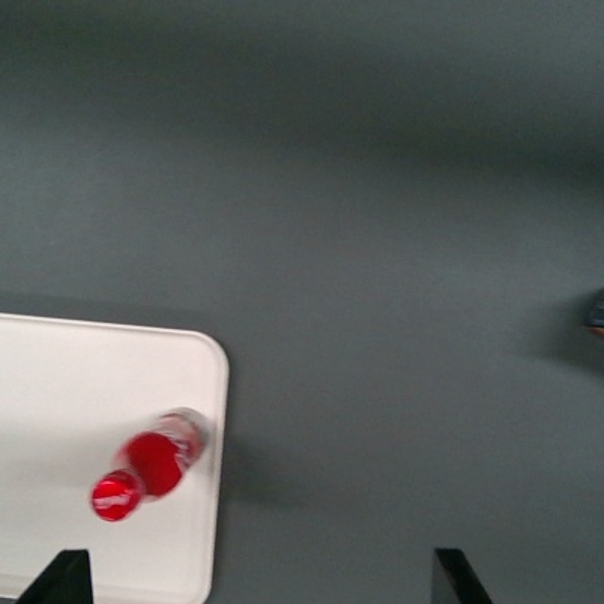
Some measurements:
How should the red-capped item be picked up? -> Grip it gently around the middle, across its narrow width, so it doesn't get crushed or roll away.
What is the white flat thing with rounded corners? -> A tray
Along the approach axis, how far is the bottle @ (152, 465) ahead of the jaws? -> 25 centimetres.
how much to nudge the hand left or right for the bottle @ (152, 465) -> Left 9 centimetres.
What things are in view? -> A white tray holding a small red-capped bottle, a dark object cut off at the right edge, and two black gripper fingertips, all over a grey surface.
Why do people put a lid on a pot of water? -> A lid keeps heat and steam in, so the water boils sooner.
